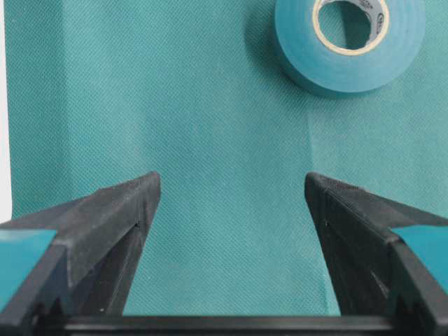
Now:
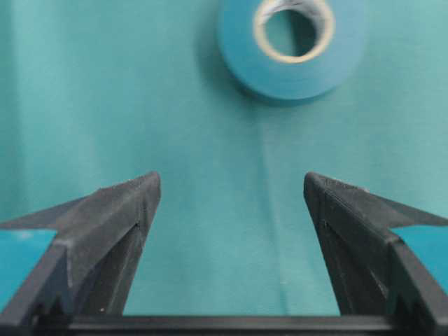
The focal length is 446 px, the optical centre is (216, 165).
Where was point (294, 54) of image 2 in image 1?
[347, 46]
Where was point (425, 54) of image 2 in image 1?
out of view
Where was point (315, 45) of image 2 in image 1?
[369, 39]
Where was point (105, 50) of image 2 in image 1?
[156, 31]
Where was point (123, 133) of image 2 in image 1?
[169, 115]
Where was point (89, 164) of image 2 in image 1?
[133, 143]
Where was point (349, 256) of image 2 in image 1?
on the gripper
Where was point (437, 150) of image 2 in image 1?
out of view
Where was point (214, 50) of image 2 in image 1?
[265, 38]
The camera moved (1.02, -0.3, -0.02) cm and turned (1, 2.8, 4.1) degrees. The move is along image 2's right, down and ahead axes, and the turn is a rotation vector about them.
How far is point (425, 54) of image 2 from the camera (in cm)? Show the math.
Match in image 1: out of view, so can't triangulate
Estimated depth ~ 23.0 cm
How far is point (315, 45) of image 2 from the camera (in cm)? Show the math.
Match in image 1: (369, 39)
Lens distortion: small
With the camera's turn undone = (369, 39) rotated by (-1, -2.8, -4.1) degrees = (335, 40)
Shift in x = 335 - 315 = 20 px
Pixels from centre = 335 - 216 = 119 px
Depth = (focal length * move right - pixels from centre * move ahead) / shift = (446 * 1.02 - 119 * (-0.02)) / 20 = (454.92 - (-2.38)) / 20 = 457.3 / 20 = 22.9 cm
